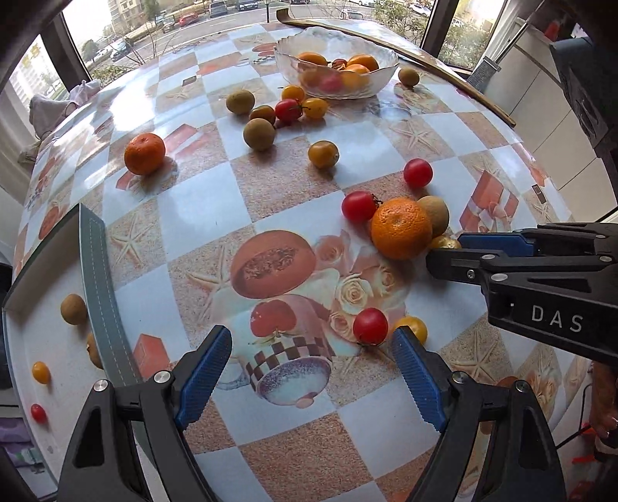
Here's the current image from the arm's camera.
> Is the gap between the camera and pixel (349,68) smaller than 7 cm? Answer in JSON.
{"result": false}
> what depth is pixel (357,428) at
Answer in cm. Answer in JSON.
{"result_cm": 11.5}
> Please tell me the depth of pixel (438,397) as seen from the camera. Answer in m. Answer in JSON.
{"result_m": 0.061}
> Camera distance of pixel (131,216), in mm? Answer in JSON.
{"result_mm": 152}
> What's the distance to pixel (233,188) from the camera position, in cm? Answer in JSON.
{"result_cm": 16.0}
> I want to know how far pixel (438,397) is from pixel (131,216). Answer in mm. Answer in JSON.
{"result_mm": 227}
